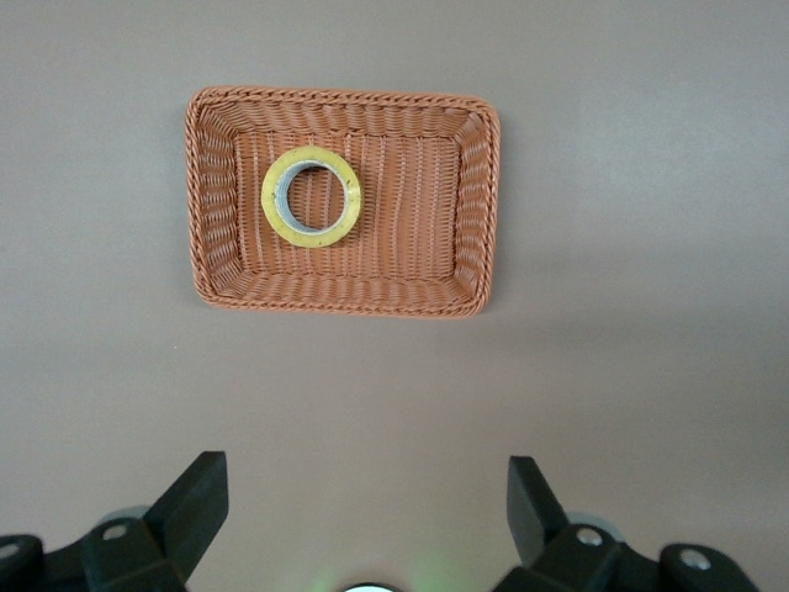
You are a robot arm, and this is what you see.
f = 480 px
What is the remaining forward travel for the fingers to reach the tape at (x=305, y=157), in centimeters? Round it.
38 centimeters along the approach axis.
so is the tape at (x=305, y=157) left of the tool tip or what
Yes
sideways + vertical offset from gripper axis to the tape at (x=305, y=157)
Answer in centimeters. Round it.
You'd move 9 centimeters left and 19 centimeters up.
